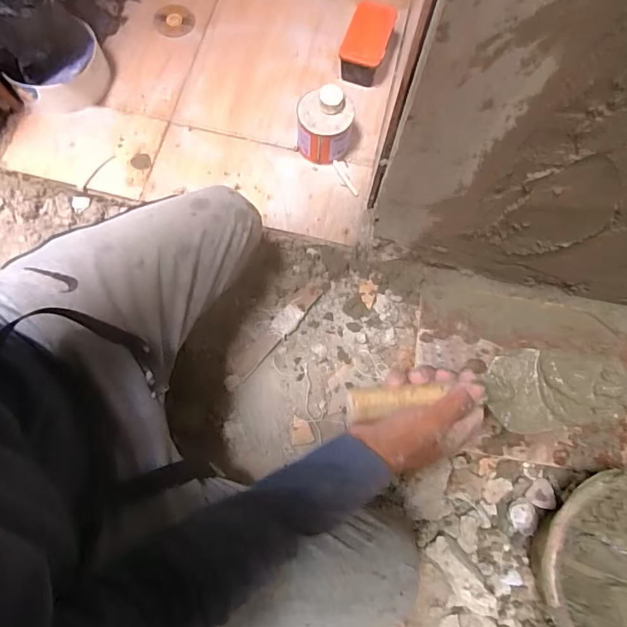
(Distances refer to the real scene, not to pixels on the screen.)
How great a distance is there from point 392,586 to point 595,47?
1.769 ft

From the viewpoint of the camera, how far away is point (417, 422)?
0.43 meters

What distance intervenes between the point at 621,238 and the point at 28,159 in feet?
3.27

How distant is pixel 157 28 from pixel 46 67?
26.7cm

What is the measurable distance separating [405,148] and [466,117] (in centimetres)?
7.9

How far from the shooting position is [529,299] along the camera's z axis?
0.80 meters

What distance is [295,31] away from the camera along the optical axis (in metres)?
0.96

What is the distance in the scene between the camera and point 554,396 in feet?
1.62

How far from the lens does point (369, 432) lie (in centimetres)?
43.7

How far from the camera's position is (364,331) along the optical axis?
0.79m

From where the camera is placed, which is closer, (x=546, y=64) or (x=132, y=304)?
(x=546, y=64)

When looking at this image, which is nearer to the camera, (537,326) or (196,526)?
(196,526)

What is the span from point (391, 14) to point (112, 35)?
570 millimetres

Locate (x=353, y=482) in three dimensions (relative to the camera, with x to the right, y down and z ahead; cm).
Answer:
(3.5, 14.8, 41.5)

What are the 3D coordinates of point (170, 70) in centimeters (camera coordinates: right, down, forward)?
(-29.1, -49.7, 94.3)

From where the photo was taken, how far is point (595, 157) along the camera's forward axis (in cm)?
47.0

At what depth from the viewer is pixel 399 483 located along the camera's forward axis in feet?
2.41

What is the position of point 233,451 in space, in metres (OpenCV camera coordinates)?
(-0.124, 0.215, 0.738)

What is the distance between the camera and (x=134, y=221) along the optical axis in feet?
1.93

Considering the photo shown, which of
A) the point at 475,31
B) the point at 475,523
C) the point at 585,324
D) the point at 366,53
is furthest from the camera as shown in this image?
the point at 366,53

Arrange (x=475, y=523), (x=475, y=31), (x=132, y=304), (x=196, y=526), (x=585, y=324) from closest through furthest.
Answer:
(x=475, y=31) → (x=196, y=526) → (x=132, y=304) → (x=475, y=523) → (x=585, y=324)

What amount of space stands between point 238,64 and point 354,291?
0.53 metres
